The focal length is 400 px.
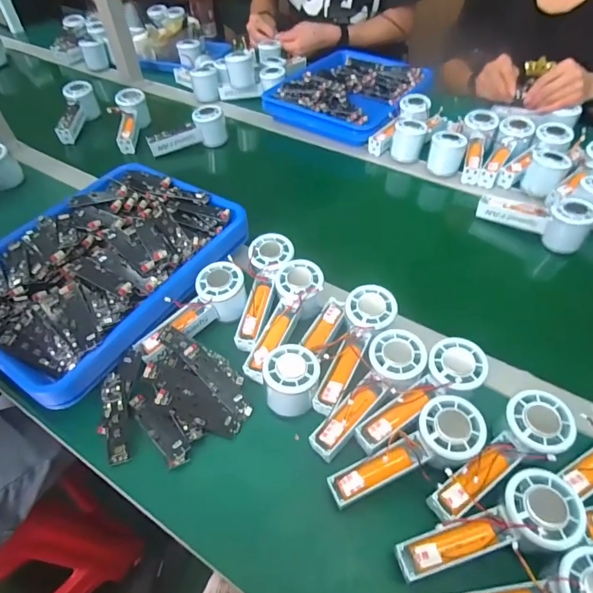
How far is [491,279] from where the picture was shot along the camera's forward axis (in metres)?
0.922

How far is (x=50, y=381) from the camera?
1.424 ft

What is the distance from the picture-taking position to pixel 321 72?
883 millimetres

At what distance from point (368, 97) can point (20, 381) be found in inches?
30.80

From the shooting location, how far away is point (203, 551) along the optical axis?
14.43 inches

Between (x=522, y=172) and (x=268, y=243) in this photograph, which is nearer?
(x=268, y=243)

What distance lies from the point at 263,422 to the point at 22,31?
1.498 m

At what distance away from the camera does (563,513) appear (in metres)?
0.323

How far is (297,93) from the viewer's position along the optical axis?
0.834m

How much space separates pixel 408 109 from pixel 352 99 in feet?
0.440

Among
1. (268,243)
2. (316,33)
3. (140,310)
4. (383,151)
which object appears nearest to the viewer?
(140,310)

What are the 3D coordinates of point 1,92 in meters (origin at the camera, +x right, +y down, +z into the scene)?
(-0.819, -0.567, 1.124)

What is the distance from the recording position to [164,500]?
389 mm

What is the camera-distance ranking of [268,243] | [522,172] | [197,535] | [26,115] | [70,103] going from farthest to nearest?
[26,115], [70,103], [522,172], [268,243], [197,535]

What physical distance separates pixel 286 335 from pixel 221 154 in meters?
0.514

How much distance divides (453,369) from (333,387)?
0.403 feet

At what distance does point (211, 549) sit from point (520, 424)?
305 mm

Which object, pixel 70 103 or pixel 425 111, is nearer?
pixel 425 111

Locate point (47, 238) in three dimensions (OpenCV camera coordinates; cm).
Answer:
(-32.0, -7.4, 52.1)

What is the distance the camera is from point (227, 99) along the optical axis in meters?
0.914

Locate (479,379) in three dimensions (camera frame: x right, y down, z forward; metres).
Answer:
(0.180, 0.082, 0.398)

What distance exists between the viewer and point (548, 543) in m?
0.311
